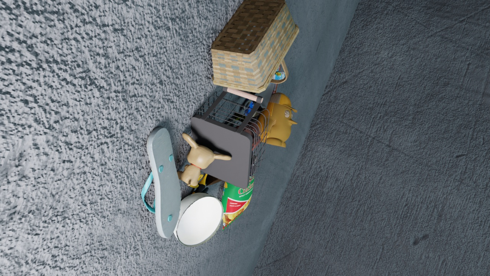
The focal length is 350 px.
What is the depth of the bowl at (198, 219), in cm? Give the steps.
Edge pixels: (198, 192), (198, 244)
Physical span: about 14.4 cm
Span in pixels = 244 - 192 = 52 px
Depth = focal length * physical span / span in pixels = 350 * 14.4 / 52 = 96.9 cm
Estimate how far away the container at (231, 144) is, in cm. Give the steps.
Edge pixels: (231, 88), (217, 178)
Physical span: about 24.2 cm
Span in pixels = sqrt((231 - 217)^2 + (178 - 88)^2) = 91 px
Depth = focal length * physical span / span in pixels = 350 * 24.2 / 91 = 93.1 cm
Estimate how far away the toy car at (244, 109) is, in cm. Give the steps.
Edge pixels: (251, 100), (237, 120)
Physical span: about 8.1 cm
Span in pixels = sqrt((251 - 237)^2 + (120 - 100)^2) = 24 px
Depth = focal length * physical span / span in pixels = 350 * 8.1 / 24 = 118.1 cm
